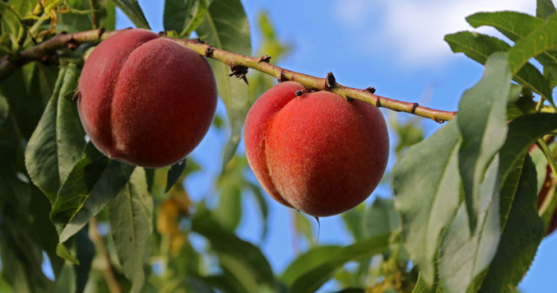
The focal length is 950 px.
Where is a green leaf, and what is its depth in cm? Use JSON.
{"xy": [482, 127], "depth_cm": 44.9}
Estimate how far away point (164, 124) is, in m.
0.603
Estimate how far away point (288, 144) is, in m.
0.578
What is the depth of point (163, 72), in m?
0.607
